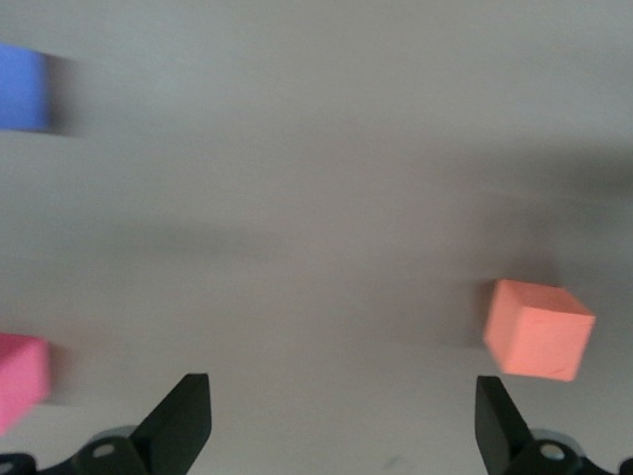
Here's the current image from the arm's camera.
- Reading the objects left to right like words in a sentence, does the orange block located at <536, 333> come before or after the pinkish-red cube located at <21, 356>?
- After
- Which has less clearance from the photo's bottom edge, the purple-blue cube located at <21, 99> or the orange block located at <536, 333>?
- The orange block
- If someone pokes the left side of the purple-blue cube located at <21, 99> from the camera's perspective, does it slide farther or closer with respect to the orange block located at <536, 333>?
- Closer
- If you scatter-plot the objects' pixel coordinates on matplotlib's default y-up axes without inverting them, which of the purple-blue cube located at <21, 99> or the pinkish-red cube located at <21, 356> is plotted higher?
- The pinkish-red cube
